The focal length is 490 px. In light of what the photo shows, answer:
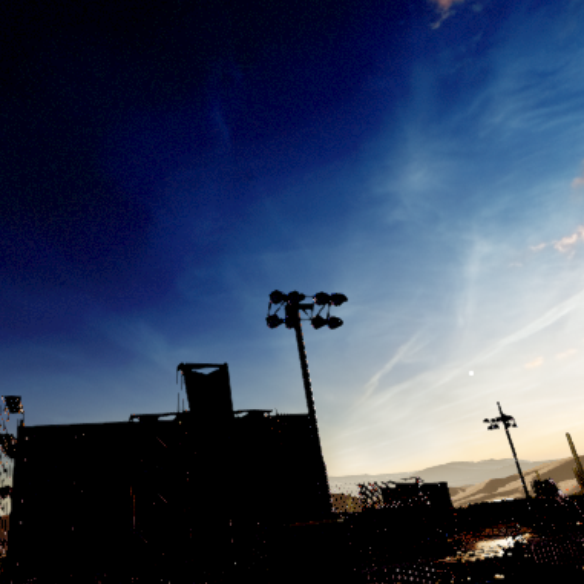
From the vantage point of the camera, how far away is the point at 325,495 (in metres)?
15.2

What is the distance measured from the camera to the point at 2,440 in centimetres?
3965

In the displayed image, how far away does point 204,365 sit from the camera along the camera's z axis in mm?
41406

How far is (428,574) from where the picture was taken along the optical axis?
38.1m

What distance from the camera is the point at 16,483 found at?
3263 centimetres

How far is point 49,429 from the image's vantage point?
115 ft
